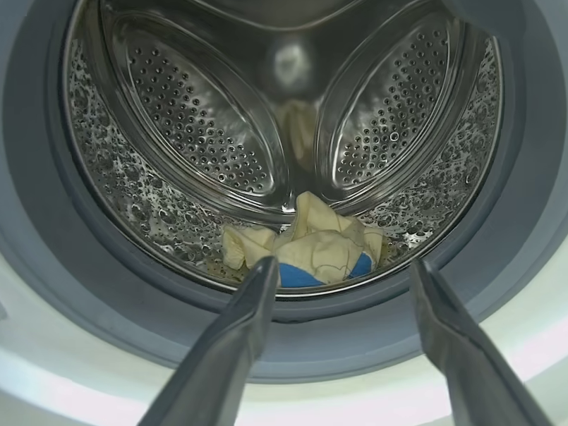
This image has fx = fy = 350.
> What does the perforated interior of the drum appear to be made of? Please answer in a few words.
Shiny metal, likely stainless steel
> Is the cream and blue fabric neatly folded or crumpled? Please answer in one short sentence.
The fabric is crumpled.
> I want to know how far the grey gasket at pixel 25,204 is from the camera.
7.7 inches
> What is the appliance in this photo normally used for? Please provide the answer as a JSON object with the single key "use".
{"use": "washing laundry"}
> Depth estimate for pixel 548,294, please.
8.8 inches
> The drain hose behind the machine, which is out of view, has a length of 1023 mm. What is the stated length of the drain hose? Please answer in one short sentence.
The drain hose is stated to be 1023 mm long.
